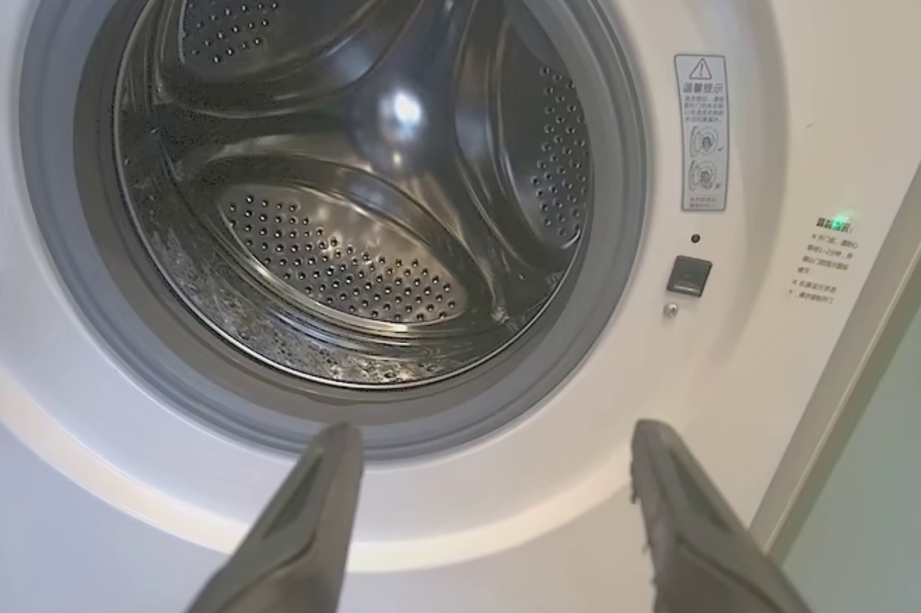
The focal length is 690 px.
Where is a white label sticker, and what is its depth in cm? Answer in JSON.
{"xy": [697, 67], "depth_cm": 34.9}
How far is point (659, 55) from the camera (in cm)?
34.6
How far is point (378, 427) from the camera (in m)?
0.455
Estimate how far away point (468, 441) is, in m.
0.464
